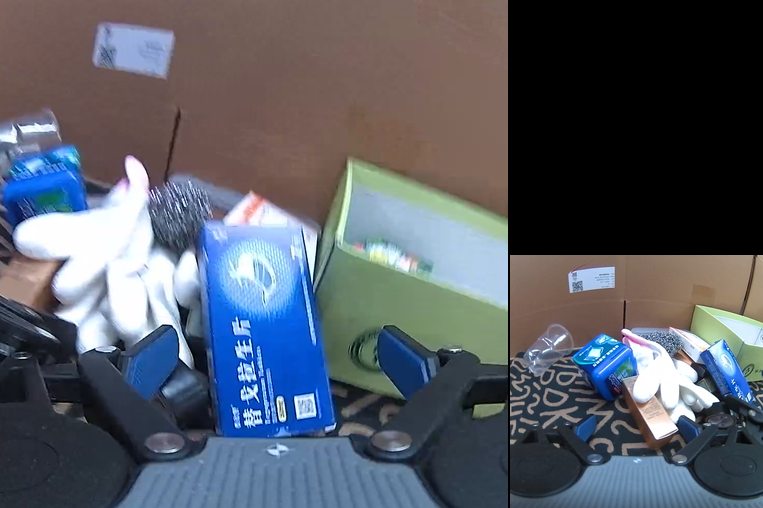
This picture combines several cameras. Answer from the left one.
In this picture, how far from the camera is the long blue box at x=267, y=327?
That's 19.3 centimetres.
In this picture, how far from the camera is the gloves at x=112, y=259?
That's 21.2 centimetres.
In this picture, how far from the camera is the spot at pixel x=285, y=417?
That's 17.8 centimetres.
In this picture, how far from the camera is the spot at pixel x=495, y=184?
That's 32.1 centimetres.
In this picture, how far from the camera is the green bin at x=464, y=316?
That's 19.8 centimetres.
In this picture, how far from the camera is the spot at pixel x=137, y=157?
That's 37.0 centimetres.
